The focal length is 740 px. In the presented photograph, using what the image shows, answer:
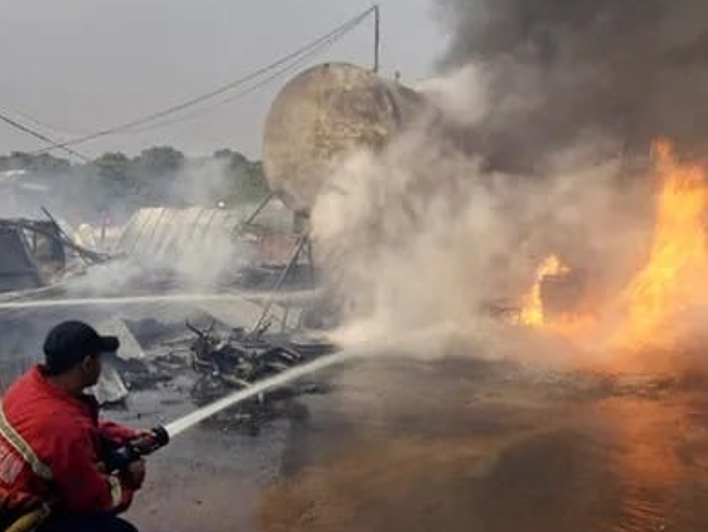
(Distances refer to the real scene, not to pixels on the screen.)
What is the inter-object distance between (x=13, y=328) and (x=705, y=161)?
10949 millimetres

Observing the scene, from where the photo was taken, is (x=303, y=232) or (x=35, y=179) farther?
(x=35, y=179)

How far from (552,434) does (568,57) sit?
8142 mm

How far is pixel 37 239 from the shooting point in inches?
608

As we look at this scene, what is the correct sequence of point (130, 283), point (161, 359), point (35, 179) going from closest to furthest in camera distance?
point (161, 359), point (130, 283), point (35, 179)

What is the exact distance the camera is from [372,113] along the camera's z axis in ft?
37.5

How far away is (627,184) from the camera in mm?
12587

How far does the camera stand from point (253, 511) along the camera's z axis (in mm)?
4526

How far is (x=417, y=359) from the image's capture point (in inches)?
361

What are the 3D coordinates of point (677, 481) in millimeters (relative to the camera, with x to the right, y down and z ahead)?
(2222, 1498, 5140)

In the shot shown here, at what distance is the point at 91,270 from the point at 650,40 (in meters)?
10.8

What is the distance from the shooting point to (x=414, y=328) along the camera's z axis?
36.9ft

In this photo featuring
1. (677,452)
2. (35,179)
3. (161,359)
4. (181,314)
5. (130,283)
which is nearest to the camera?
(677,452)

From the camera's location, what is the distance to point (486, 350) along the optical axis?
9.68 metres

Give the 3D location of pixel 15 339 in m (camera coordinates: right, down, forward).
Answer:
(-4.53, 0.98, 9.48)

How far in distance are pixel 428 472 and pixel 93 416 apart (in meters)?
2.70

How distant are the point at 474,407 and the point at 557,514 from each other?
2514 millimetres

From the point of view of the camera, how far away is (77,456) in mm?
3032

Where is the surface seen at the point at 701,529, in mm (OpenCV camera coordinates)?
(2027, 1550, 4354)

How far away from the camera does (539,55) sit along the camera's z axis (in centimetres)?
1266

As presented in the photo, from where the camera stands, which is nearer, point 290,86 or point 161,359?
point 161,359

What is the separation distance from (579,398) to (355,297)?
15.8 feet

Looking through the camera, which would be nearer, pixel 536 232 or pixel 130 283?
pixel 536 232
